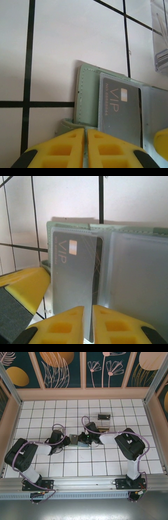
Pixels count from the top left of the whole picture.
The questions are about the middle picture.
Input: how far ahead along the gripper direction is the VIP credit card @ [73, 277]
(in inches) No need to be exact.
Output: 1 inch.
Input: Is the darker card @ [96, 277] beyond where the jaws end up after a 1 inch advance along their pointing direction? True or false?
Output: False.
Input: left or right of the gripper, the VIP credit card @ [73, 277]?
Output: Should be left.
